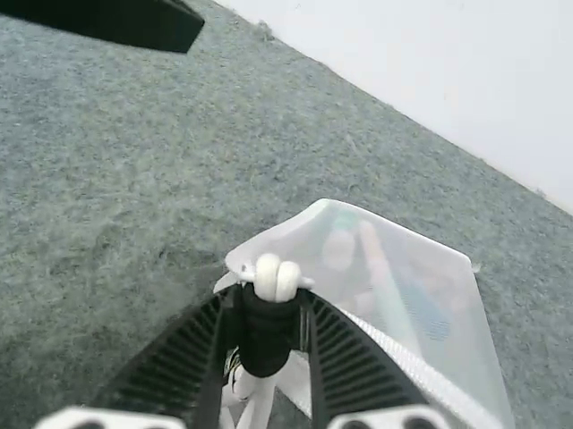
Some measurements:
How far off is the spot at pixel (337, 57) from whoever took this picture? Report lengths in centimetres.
Estimated at 55.9 cm.
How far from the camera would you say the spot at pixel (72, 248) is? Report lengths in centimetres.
About 27.7 cm from the camera.
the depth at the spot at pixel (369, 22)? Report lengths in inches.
The spot at pixel (369, 22) sits about 20.0 in away.
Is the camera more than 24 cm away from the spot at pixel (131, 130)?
yes
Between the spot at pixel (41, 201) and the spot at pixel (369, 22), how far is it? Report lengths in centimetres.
41.9 cm
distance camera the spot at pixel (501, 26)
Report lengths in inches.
Somewhere near 16.7 in.
